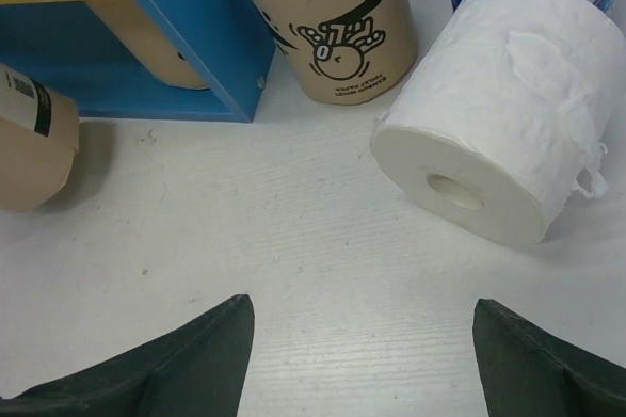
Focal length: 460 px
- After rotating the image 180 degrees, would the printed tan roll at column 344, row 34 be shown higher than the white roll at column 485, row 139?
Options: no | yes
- no
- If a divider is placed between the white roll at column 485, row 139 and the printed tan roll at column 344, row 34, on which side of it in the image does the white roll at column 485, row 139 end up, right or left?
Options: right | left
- right
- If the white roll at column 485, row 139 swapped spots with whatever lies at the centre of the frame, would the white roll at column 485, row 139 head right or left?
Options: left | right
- left
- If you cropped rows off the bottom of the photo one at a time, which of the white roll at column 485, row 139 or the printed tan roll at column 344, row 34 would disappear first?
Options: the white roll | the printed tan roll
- the white roll
